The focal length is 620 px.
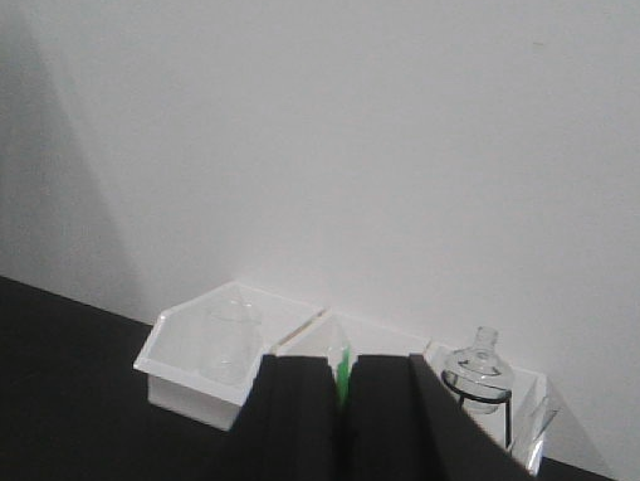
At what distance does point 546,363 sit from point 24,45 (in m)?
0.933

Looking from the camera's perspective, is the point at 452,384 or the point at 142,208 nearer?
the point at 452,384

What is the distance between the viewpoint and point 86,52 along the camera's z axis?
0.989 meters

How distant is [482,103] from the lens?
792 mm

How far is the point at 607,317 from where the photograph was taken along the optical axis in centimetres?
77.6

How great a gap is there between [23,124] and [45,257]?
225mm

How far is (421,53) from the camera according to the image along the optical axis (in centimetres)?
80.9

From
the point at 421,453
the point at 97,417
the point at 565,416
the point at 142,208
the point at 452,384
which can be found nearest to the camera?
the point at 421,453

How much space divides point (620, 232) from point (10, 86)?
3.139 ft

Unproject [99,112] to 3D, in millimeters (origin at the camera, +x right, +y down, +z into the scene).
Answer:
(-347, -202, 998)

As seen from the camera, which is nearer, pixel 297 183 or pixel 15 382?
pixel 15 382

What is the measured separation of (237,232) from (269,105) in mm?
196

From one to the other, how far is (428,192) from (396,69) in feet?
0.551

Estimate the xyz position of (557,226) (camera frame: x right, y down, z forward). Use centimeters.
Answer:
(30.1, -1.8, 78.1)

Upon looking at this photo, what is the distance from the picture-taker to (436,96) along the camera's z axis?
2.658 ft

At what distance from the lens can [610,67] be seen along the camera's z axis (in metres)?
0.734

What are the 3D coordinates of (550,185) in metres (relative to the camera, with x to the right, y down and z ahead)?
(0.290, -0.069, 0.778)

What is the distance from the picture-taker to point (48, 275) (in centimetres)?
108.3

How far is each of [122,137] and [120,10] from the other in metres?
0.190

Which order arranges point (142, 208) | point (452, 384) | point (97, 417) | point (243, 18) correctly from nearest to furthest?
1. point (452, 384)
2. point (97, 417)
3. point (243, 18)
4. point (142, 208)

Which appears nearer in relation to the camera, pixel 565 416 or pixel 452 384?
pixel 452 384

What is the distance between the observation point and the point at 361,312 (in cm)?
89.5

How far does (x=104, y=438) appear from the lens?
2.300ft
